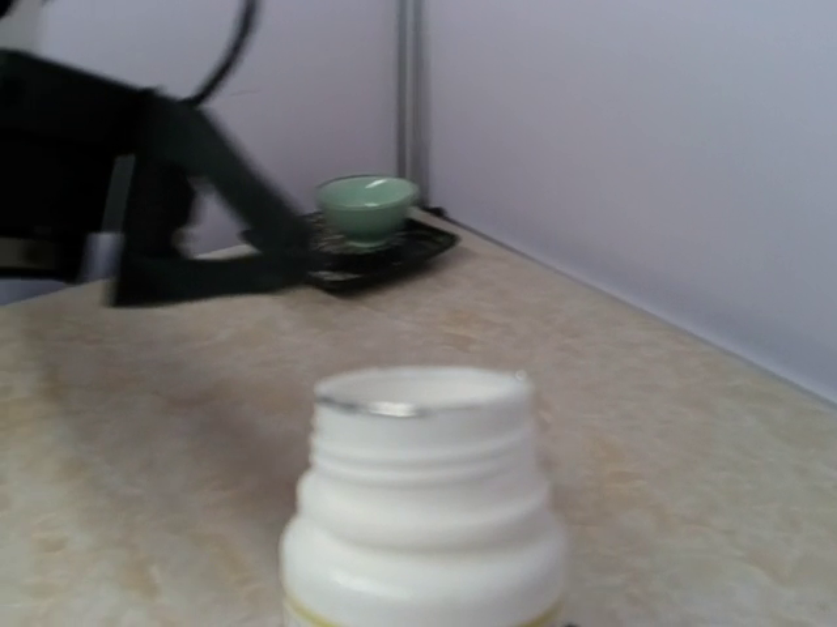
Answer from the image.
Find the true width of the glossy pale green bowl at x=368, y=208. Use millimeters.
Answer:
roughly 96 mm
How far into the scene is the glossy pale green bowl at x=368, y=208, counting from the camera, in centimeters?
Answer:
roughly 72.5 cm
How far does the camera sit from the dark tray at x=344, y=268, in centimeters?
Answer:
roughly 72.5 cm
